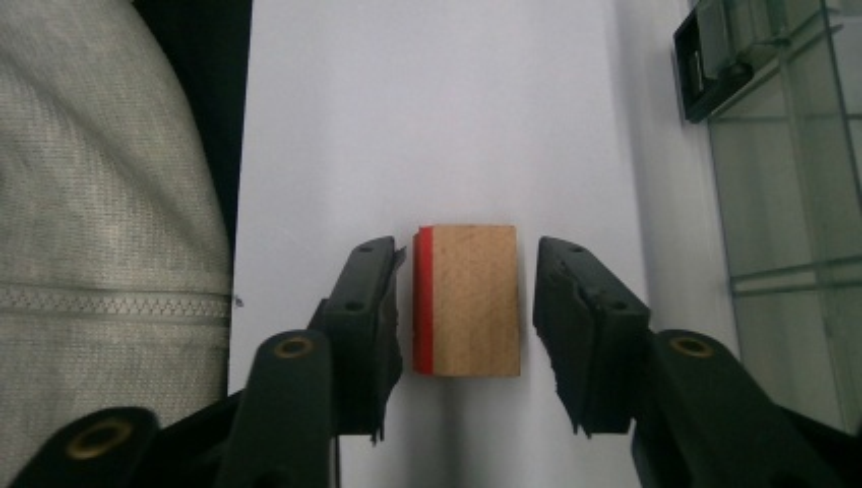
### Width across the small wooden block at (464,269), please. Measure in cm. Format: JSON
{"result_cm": 2.4}

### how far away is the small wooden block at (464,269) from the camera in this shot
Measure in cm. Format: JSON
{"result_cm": 10.5}

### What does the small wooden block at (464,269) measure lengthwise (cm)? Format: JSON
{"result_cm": 3.4}

